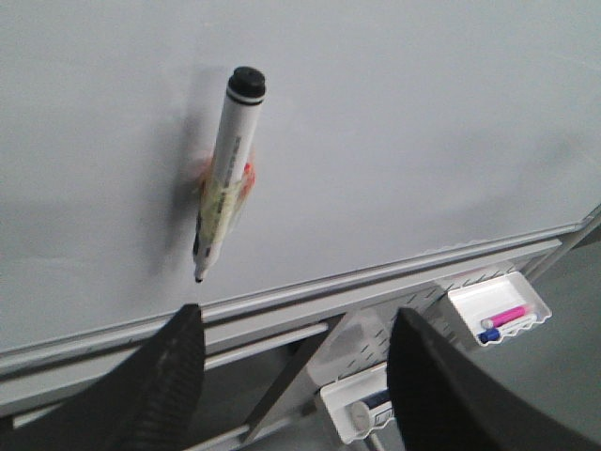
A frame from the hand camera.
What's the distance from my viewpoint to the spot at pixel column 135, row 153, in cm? 18.8 centimetres
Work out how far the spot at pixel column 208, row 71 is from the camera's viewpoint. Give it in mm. 175 millimetres
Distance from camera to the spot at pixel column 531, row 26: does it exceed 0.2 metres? yep
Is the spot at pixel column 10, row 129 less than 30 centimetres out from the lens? yep
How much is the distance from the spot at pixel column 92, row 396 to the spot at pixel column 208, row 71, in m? 0.130 metres
